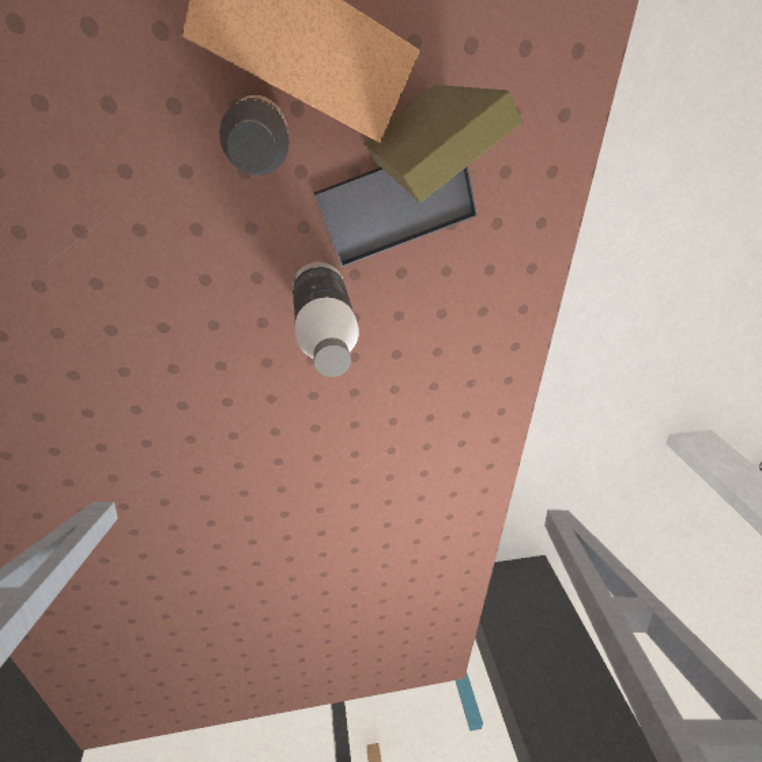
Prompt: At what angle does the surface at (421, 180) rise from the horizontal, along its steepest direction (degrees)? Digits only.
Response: 0

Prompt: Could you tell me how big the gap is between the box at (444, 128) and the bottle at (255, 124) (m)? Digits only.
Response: 0.07

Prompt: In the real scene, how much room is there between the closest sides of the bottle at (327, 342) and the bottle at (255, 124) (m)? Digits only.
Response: 0.11

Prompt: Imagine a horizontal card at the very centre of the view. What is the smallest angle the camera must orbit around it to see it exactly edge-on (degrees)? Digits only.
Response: 55

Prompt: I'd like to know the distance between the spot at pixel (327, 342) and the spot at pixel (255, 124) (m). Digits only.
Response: 0.16

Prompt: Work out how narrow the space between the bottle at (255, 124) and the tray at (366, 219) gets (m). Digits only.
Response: 0.05

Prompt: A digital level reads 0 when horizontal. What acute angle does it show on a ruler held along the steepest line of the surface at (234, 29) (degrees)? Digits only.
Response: 0

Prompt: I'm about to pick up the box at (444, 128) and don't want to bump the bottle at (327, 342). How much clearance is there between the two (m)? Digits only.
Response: 0.11

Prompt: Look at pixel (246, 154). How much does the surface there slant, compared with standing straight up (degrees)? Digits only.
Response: 90

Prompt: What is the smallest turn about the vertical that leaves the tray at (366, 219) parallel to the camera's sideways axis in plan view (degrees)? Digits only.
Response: 18

